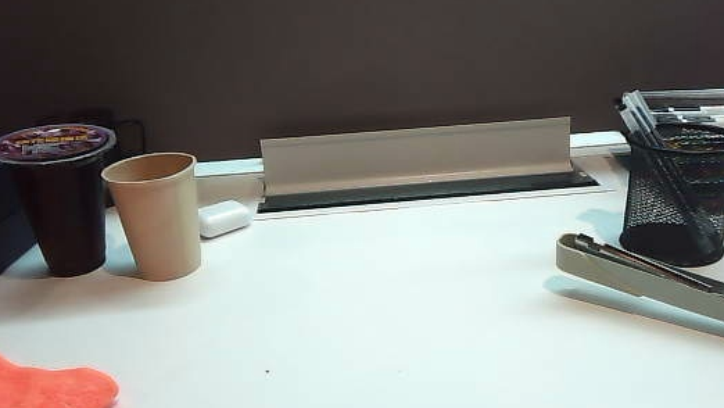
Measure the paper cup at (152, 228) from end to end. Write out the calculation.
Real size ≈ 10.8 cm
Edge pixels: (148, 155), (155, 281)
Apparent size = √((155 − 148)² + (281 − 155)²) = 126 px
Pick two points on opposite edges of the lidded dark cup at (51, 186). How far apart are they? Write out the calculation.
Real size ≈ 12.6 cm
Edge pixels: (51, 125), (51, 272)
Apparent size = 272 − 125 = 147 px
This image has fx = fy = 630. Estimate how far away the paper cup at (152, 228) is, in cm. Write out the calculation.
Distance from the camera = focal length × real size / apparent size = 630 × 10.8 / 126 = 54.0 cm
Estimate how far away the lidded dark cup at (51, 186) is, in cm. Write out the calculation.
Distance from the camera = focal length × real size / apparent size = 630 × 12.6 / 147 = 54.0 cm
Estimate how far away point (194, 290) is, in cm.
51.4
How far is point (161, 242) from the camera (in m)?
0.515
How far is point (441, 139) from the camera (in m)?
0.740
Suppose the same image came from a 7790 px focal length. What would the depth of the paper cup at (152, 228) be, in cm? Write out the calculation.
Distance from the camera = focal length × real size / apparent size = 7790 × 10.8 / 126 = 667.7 cm
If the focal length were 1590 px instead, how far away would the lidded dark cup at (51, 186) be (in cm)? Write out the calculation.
Distance from the camera = focal length × real size / apparent size = 1590 × 12.6 / 147 = 136.3 cm
